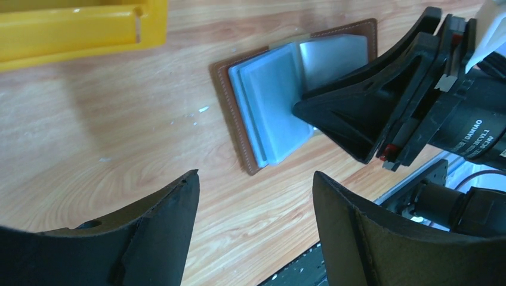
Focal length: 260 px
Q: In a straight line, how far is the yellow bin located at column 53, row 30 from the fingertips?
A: 120 millimeters
